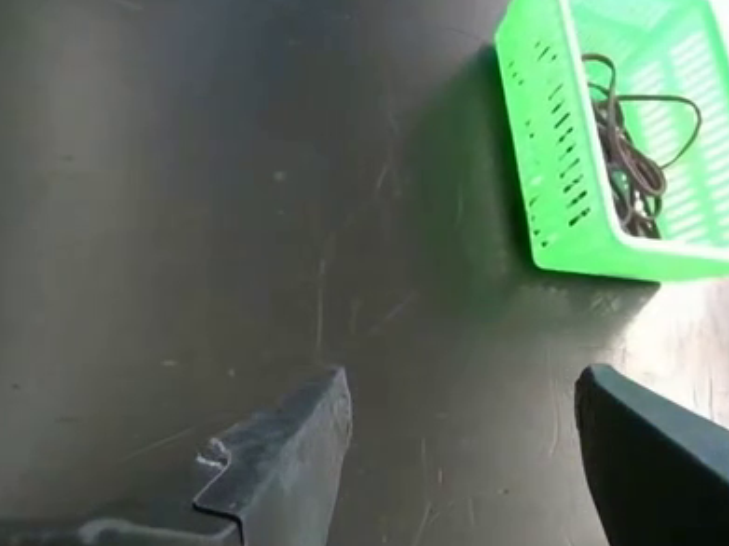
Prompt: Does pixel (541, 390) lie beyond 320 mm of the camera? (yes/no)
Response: no

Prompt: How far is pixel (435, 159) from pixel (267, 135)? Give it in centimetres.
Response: 7.2 cm

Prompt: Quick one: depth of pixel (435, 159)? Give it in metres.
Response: 0.256 m

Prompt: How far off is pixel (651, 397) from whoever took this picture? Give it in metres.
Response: 0.085 m

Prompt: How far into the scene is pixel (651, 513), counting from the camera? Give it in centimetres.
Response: 7.4 cm

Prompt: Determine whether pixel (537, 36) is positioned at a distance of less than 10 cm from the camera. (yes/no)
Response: no

